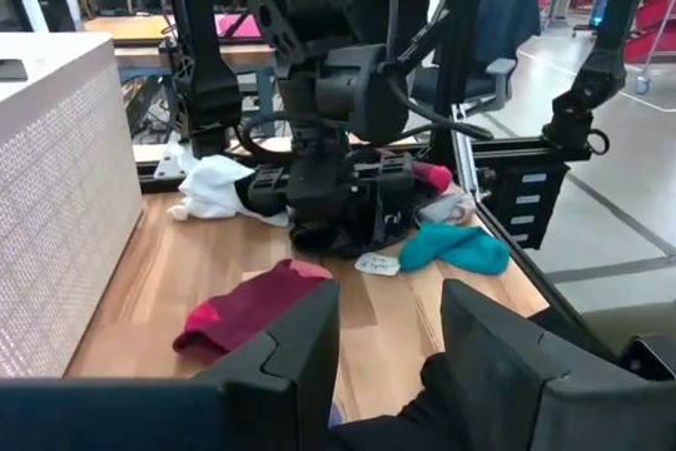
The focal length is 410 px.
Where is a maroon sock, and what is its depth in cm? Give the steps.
Position in the image: (249, 307)
Opposite edges: (178, 352), (312, 263)
Span in the image = sqrt((312 - 178)^2 + (352 - 263)^2) = 161 px
Physical span ≈ 15.6 cm
Distance = focal length * physical span / span in the image = 410 * 15.6 / 161 = 39.7 cm
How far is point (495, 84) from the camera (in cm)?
231.9
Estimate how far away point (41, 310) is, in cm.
30.6
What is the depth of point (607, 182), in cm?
267.1
